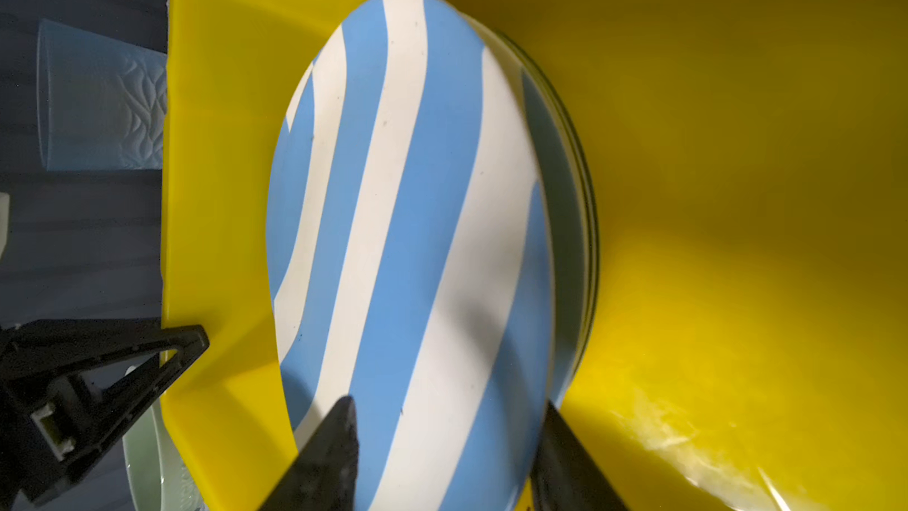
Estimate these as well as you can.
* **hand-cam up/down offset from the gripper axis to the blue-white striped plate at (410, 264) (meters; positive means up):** 0.018
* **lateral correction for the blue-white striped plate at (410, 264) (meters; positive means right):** -0.009
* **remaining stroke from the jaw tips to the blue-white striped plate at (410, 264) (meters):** 0.037
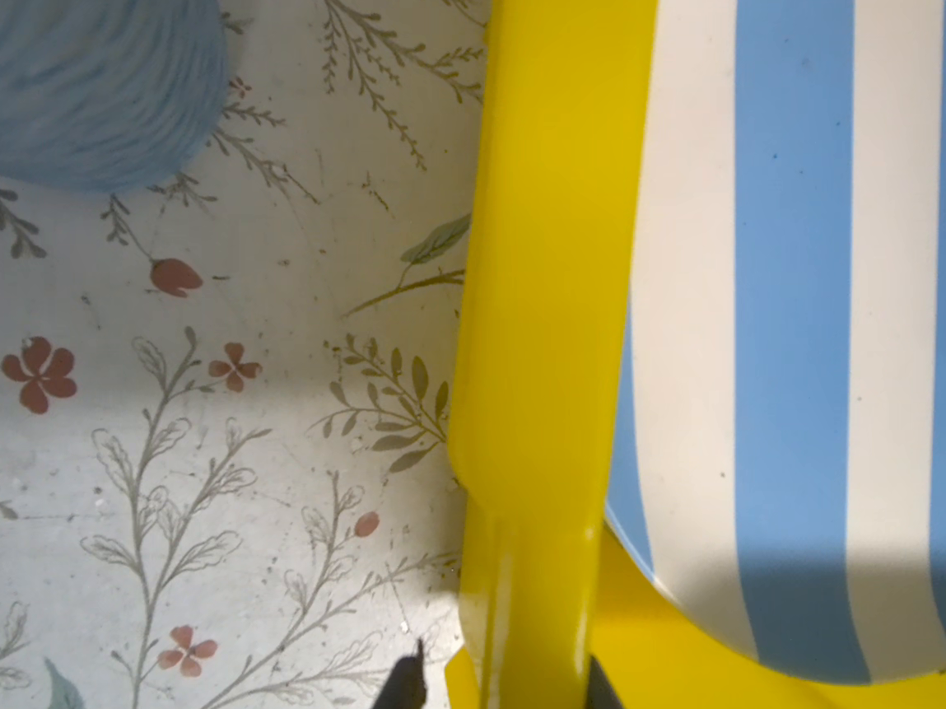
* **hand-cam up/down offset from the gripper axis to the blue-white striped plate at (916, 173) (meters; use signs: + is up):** 0.066
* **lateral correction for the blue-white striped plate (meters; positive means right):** 0.114
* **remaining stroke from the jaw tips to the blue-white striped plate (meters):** 0.090
